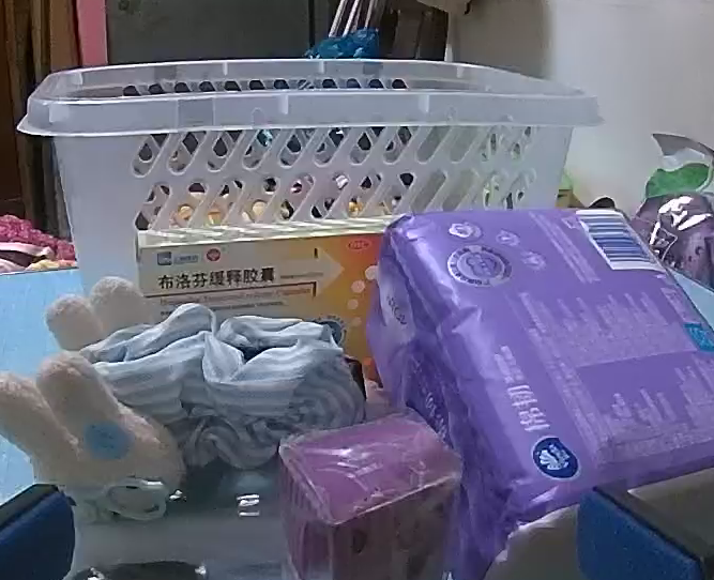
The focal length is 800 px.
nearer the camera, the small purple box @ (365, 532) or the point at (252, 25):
the small purple box @ (365, 532)
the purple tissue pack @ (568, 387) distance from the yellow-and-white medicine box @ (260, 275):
0.17 metres
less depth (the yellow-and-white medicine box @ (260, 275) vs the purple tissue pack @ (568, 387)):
the purple tissue pack
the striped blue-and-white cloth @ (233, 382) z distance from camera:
0.24 metres
